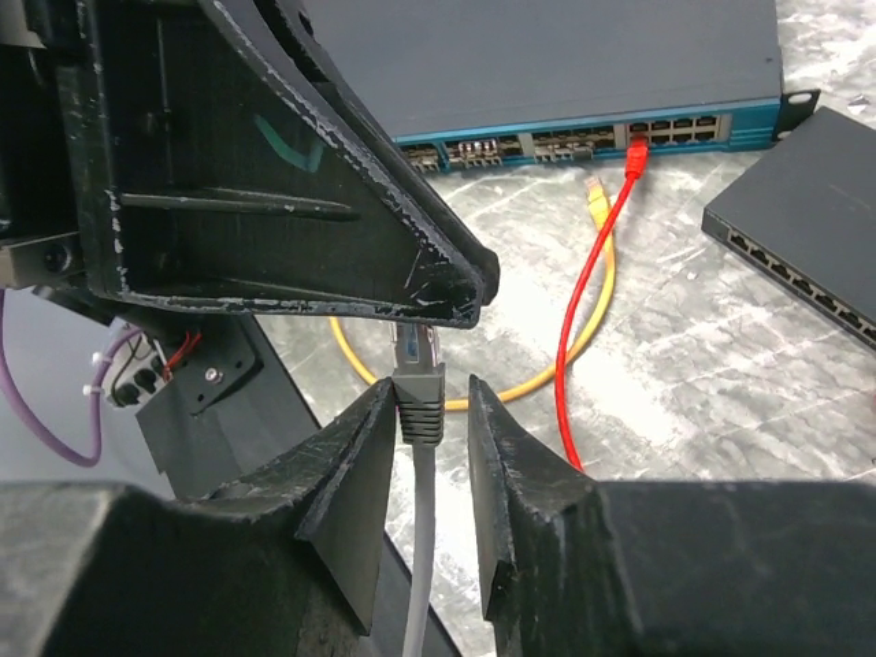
**If depth keying removed only the more distant of the large switch at (548, 56) and the grey plug at (415, 345), would the grey plug at (415, 345) stay in the picture?**
yes

**If a robot mixed up left and right and fetched what it thought was the left one of the grey plug at (415, 345) and the large switch at (548, 56) in this image, which would it bring, the large switch at (548, 56) or the grey plug at (415, 345)?**
the large switch

**Supposing the image were spun a quarter turn four times, would the grey plug at (415, 345) lie to the right or left of the large switch at (548, 56)?**
left

